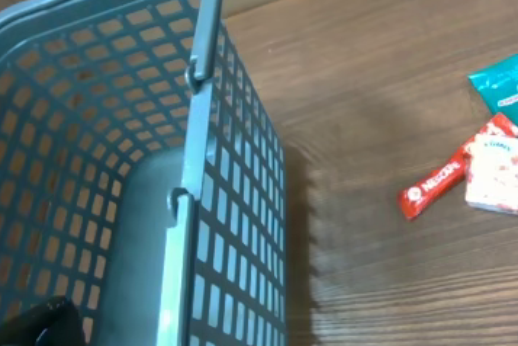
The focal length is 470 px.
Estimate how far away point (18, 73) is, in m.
0.505
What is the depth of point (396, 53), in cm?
64.0
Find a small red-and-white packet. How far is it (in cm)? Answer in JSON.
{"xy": [501, 165], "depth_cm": 47.6}
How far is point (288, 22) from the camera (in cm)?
74.7
